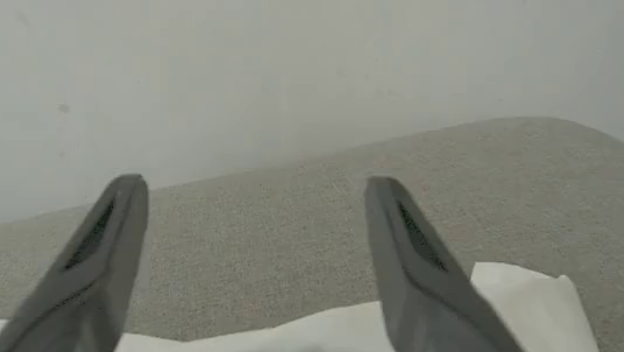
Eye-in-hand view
### Given 23 centimetres, is the spot at (300,206) nearer the camera than that?
no

### Given 30 centimetres, is the spot at (480,175) nearer the camera than that?
no

### Given 28 centimetres, is the spot at (303,79) nearer the camera than that?
no

### Given 80 centimetres, is the spot at (290,187) nearer the camera than that?
yes

